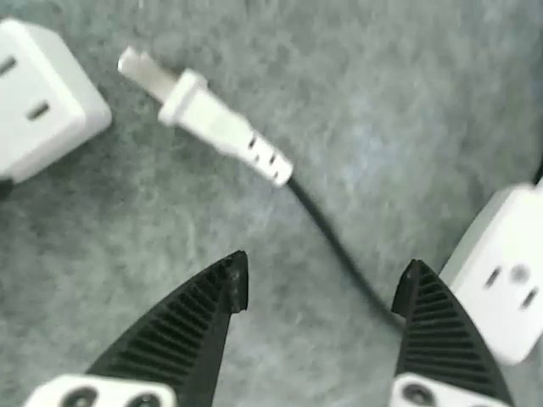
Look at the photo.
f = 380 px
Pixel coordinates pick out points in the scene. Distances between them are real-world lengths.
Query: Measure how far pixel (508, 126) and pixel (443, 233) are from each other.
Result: 1.7 in.
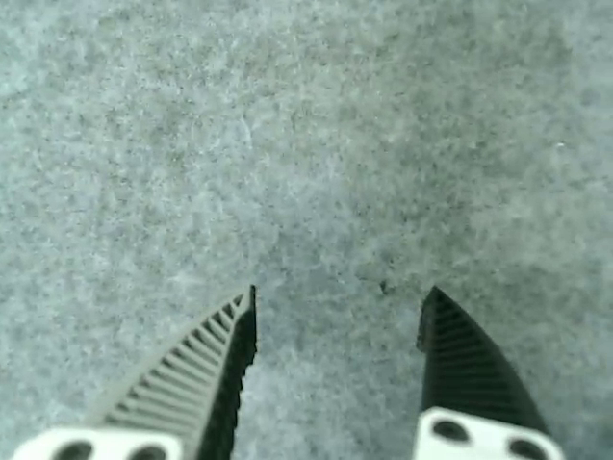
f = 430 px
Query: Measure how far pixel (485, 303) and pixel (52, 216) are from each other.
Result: 5.8 in.
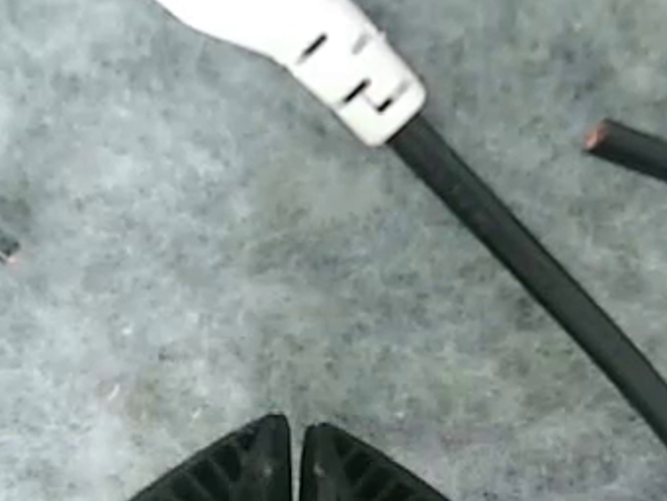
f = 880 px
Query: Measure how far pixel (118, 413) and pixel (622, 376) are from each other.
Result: 2.7 in.
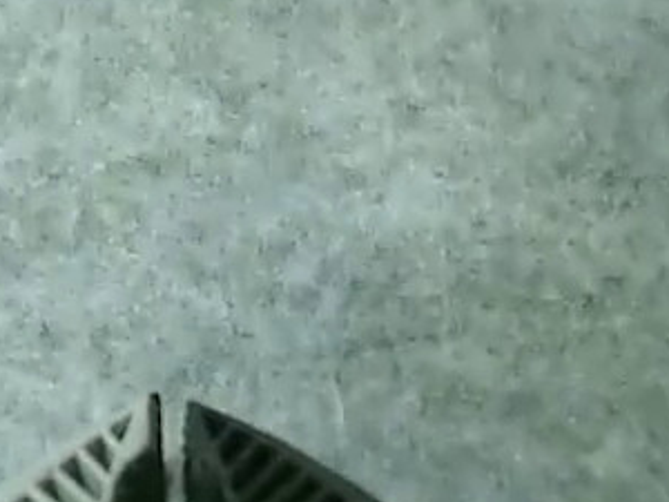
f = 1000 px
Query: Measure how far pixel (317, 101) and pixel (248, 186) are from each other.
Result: 0.9 in.
